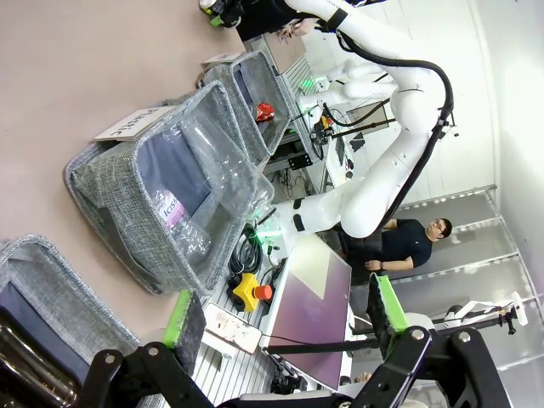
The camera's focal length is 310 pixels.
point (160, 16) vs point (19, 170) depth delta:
26.9 centimeters
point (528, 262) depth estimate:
239.6 centimeters
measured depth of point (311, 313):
104.7 centimeters
